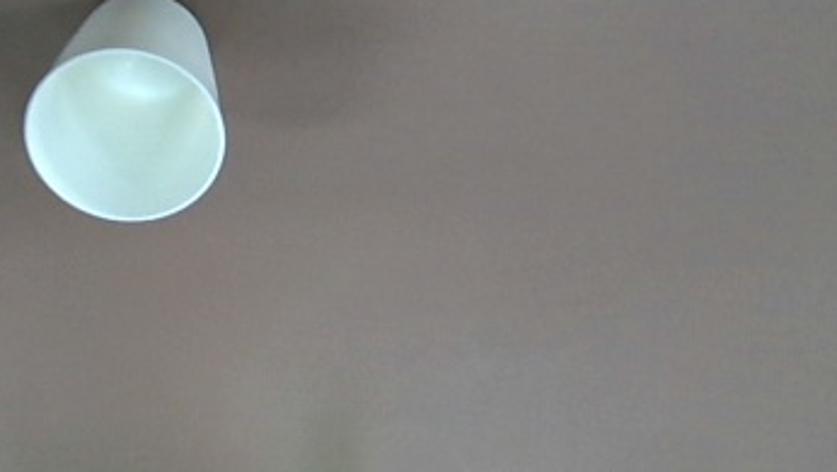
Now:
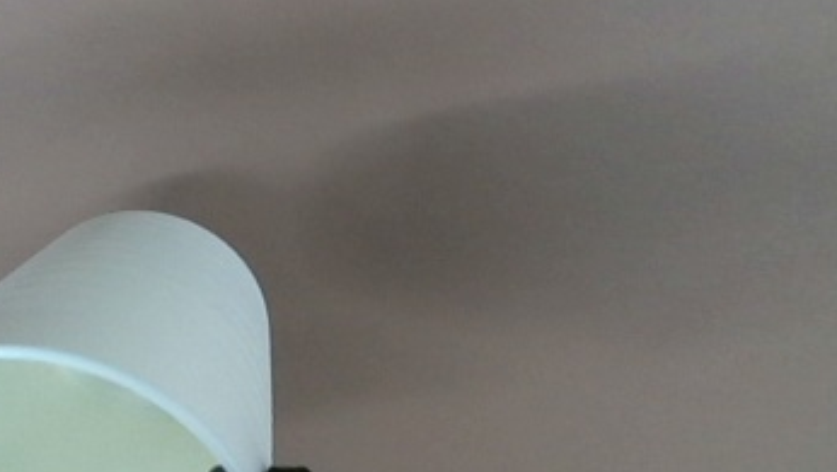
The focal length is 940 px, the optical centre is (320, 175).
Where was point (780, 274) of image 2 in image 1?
[383, 98]
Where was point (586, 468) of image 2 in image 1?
[268, 201]
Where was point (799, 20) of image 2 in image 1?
out of view
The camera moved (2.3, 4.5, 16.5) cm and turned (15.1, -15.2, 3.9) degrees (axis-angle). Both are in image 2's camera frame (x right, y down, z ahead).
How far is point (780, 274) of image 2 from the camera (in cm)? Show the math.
Same point in image 1: (383, 98)
Lens distortion: small
Corrected for the turn = (383, 98) rotated by (-15.1, 15.2, -3.9) degrees = (651, 338)
Shift in x = 651 - 780 = -129 px
Pixels from centre = 651 - 320 = 331 px
Depth = (focal length * move right - pixels from centre * move ahead) / shift = (940 * 2.3 - 331 * 16.5) / (-129) = (2162 - 5461.5) / (-129) = -3299.5 / (-129) = 25.6 cm
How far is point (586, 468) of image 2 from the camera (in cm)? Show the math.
Same point in image 1: (268, 201)
Lens distortion: small
Corrected for the turn = (268, 201) rotated by (-15.1, 15.2, -3.9) degrees = (536, 456)
Shift in x = 536 - 586 = -50 px
Pixels from centre = 536 - 320 = 216 px
Depth = (focal length * move right - pixels from centre * move ahead) / shift = (940 * 2.3 - 216 * 16.5) / (-50) = (2162 - 3564) / (-50) = -1402 / (-50) = 28.0 cm
